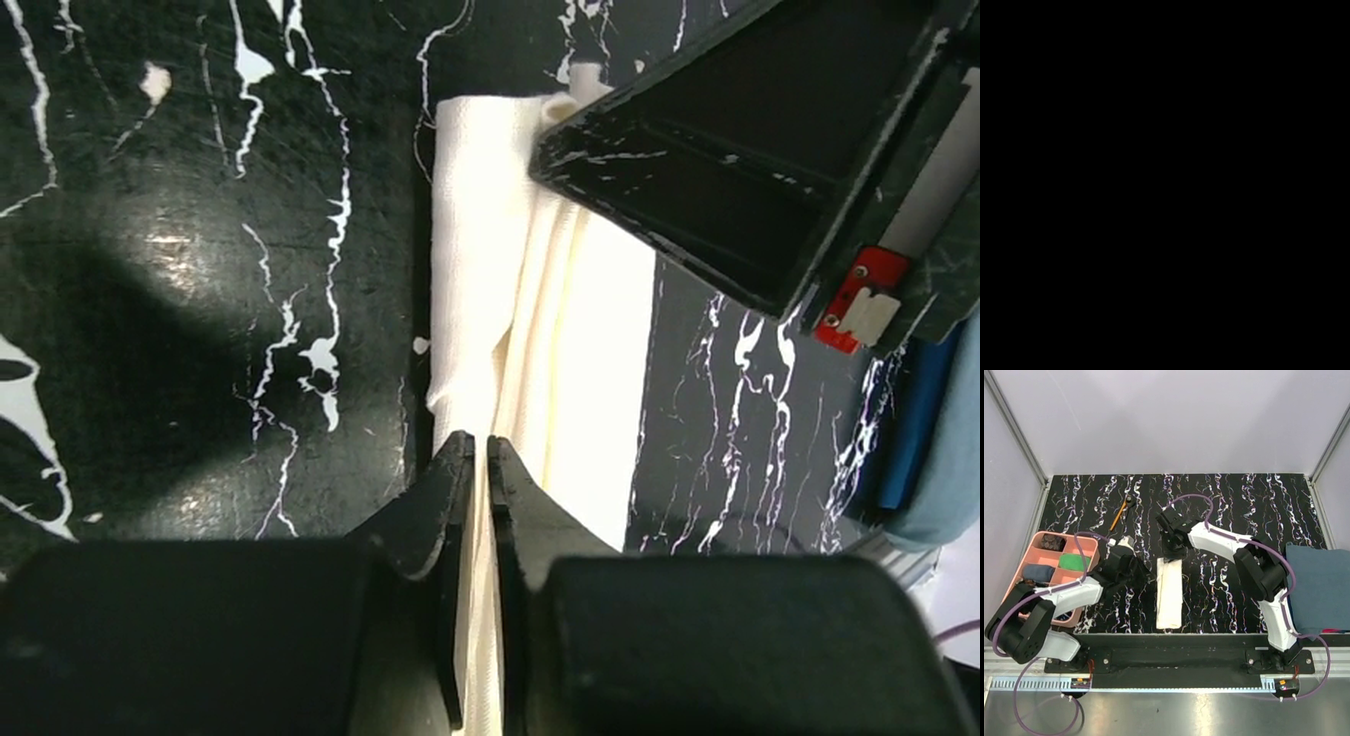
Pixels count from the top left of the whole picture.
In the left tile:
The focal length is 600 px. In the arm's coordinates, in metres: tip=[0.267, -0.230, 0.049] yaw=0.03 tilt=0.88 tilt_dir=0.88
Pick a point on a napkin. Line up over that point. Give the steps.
Napkin: pixel (582, 354)
Spot straight below the gripper: (401, 409)
Error right in the picture ≈ 0.056 m
Error up in the picture ≈ 0.013 m
Picture right, in the arm's axes = (cos(yaw), sin(yaw)) = (cos(0.03), sin(0.03)) = (1.000, 0.030)
Picture up, in the arm's axes = (-sin(yaw), cos(yaw)) = (-0.030, 1.000)
Move = error right × picture right + error up × picture up = 0.056 × (1.000, 0.030) + 0.013 × (-0.030, 1.000) = (0.056, 0.015) m
New position = tip + move = (0.267, -0.230) + (0.056, 0.015) = (0.323, -0.215) m
Length of the move = √(0.056² + 0.015²) = 0.058 m
Already lined up (within 0.02 m)? 0.058 ≥ 0.02, so no
